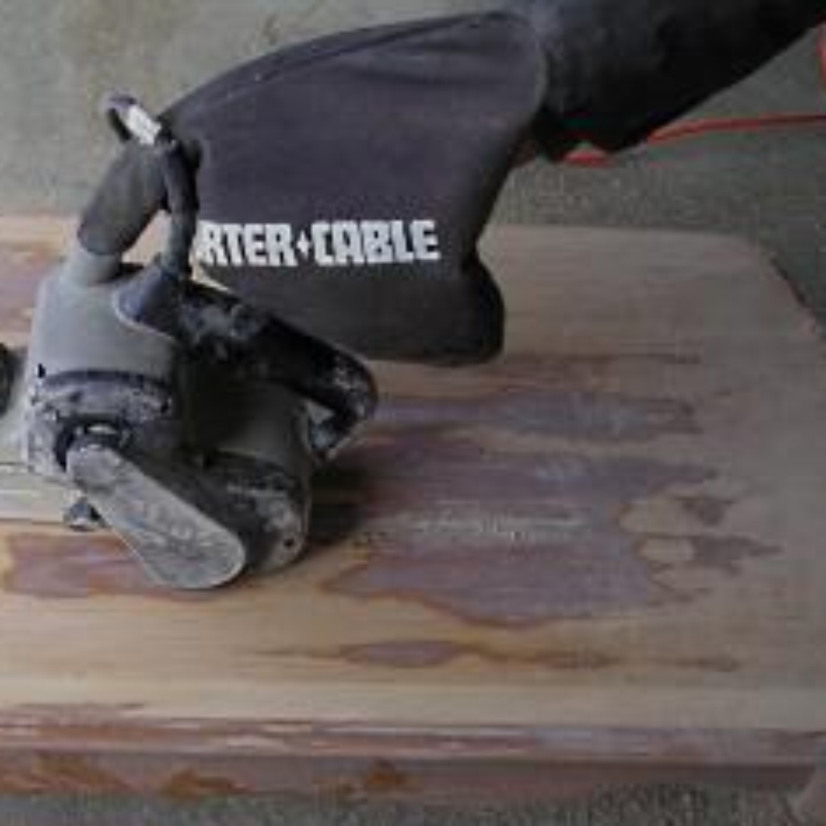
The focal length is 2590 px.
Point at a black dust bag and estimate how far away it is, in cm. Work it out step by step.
Position in the image: (351, 183)
Endpoints: (82, 243), (526, 138)
Span in the image = √((526 - 82)² + (243 - 138)²) = 456 px
True span ≈ 31.0 cm
Depth = focal length × true span / span in the image = 2590 × 31.0 / 456 = 176.1 cm
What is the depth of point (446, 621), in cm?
189.3
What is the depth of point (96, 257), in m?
1.880
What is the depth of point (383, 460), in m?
2.029
